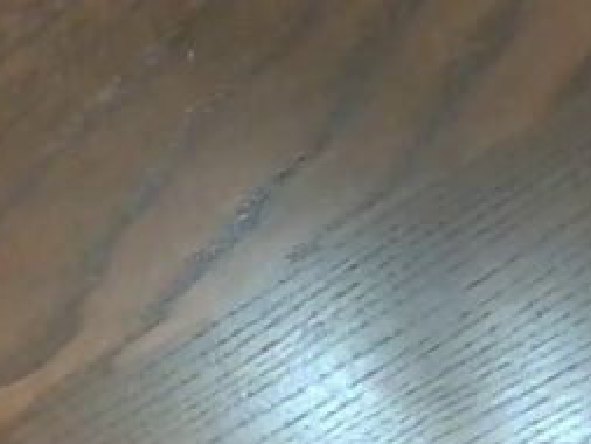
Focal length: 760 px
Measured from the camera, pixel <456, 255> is 0.204 metres away.
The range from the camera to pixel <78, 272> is 0.214 metres.
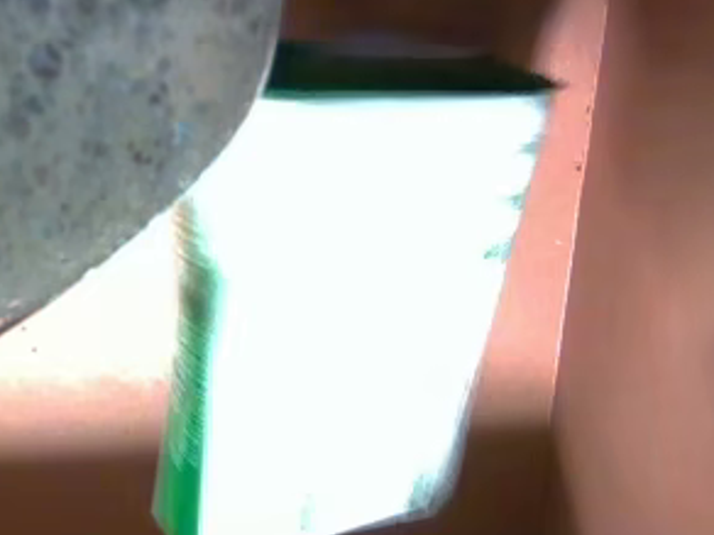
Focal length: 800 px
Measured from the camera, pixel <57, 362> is 0.162 metres away.
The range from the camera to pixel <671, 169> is 0.118 metres.
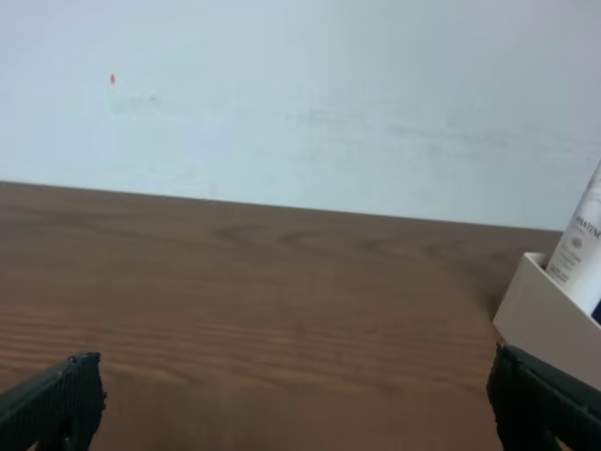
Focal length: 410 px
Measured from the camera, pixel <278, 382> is 0.343 metres away.
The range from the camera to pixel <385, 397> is 0.344 metres.
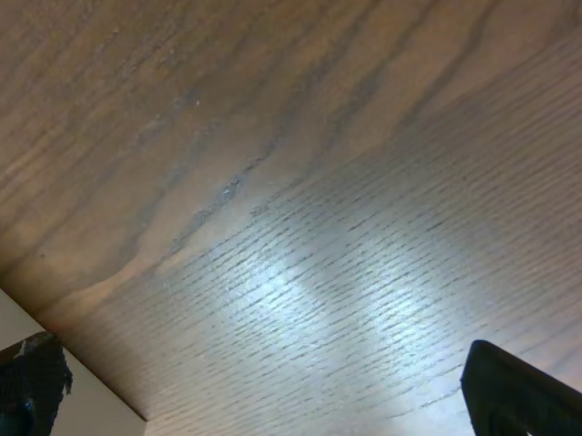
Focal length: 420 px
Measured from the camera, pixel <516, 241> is 0.216 metres away.
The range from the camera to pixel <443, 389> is 0.260 metres.
